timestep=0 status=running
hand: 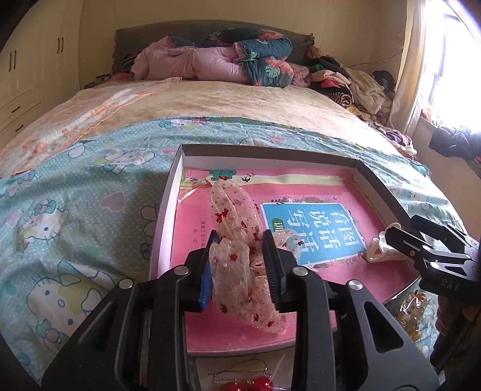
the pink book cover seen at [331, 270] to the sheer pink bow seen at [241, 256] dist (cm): 11
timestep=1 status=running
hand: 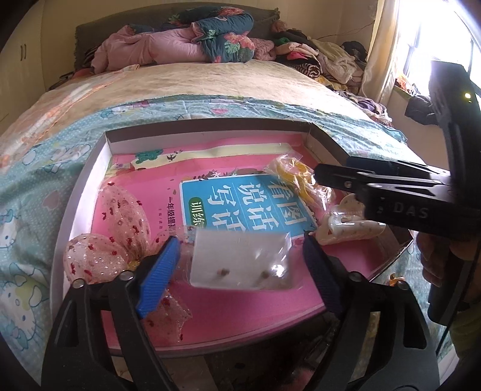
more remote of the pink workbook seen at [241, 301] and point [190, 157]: point [190, 157]
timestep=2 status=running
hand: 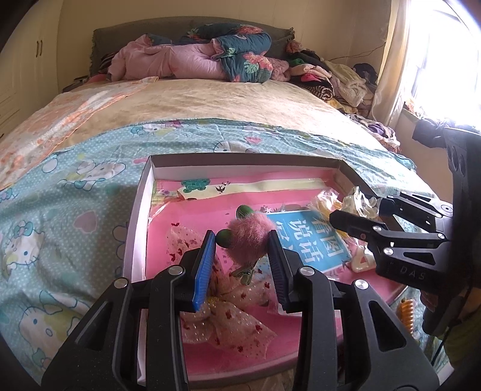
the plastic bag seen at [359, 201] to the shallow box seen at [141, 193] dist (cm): 21
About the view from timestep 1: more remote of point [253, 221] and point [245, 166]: point [245, 166]
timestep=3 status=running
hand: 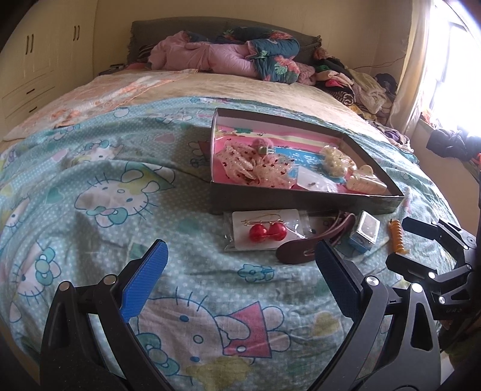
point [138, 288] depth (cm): 7
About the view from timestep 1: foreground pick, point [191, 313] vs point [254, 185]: point [191, 313]
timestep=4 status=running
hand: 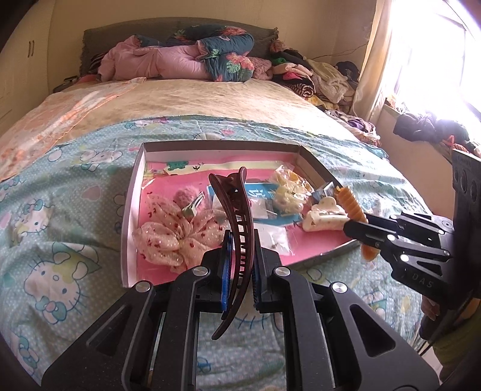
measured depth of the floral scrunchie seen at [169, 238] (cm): 15
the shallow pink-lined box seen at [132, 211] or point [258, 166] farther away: point [258, 166]
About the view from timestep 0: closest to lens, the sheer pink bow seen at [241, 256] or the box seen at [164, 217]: sheer pink bow
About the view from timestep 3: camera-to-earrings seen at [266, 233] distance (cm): 16
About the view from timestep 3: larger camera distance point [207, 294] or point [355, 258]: point [355, 258]
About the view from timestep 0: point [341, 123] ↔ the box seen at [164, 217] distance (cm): 71
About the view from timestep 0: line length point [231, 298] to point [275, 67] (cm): 120
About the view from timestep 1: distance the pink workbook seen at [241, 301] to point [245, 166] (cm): 15
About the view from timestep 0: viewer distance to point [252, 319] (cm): 9
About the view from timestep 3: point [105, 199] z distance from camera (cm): 16
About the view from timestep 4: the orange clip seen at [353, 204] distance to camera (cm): 15
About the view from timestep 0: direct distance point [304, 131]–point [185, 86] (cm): 67
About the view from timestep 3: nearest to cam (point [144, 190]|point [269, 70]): point [144, 190]
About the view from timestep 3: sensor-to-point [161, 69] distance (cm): 115
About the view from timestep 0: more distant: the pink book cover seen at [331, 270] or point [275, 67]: point [275, 67]
